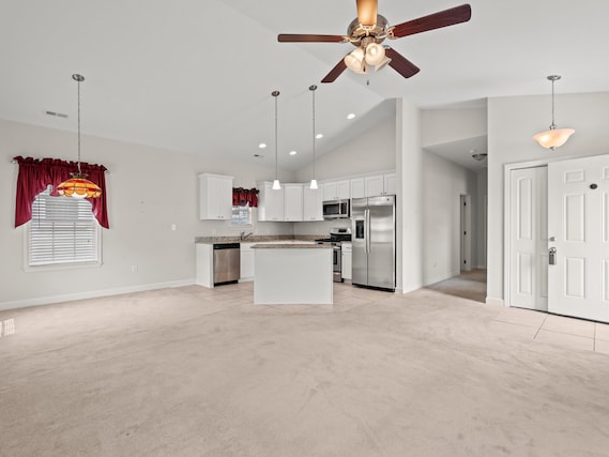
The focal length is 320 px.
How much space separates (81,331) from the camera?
365 centimetres

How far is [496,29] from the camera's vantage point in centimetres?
319

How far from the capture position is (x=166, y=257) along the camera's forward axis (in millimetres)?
6190

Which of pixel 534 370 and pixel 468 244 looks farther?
pixel 468 244

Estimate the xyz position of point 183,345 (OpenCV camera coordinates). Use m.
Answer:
(-1.24, 1.20, 3.24)

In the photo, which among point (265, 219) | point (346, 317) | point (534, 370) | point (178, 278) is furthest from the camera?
point (265, 219)

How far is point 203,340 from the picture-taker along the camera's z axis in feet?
11.0

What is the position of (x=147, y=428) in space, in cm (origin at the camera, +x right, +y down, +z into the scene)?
(-95, 120, 190)

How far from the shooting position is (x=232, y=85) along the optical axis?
4.66m

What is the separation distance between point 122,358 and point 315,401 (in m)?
1.91

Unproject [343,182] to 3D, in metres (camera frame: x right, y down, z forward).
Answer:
(0.87, -1.04, 7.21)

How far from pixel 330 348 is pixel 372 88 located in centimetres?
422

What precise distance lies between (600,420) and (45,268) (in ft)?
21.5

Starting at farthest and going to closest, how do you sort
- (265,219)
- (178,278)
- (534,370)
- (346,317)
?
(265,219) > (178,278) > (346,317) > (534,370)

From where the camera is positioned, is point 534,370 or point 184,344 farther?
point 184,344

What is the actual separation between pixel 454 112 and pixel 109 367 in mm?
6214

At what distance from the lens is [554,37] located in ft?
10.4

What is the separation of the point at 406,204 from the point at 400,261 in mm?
1016

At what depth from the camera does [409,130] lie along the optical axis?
18.9 ft

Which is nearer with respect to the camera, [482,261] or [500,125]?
[500,125]

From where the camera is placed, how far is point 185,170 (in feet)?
21.3

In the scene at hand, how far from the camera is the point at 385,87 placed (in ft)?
17.0

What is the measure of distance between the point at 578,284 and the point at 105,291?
7.08 metres
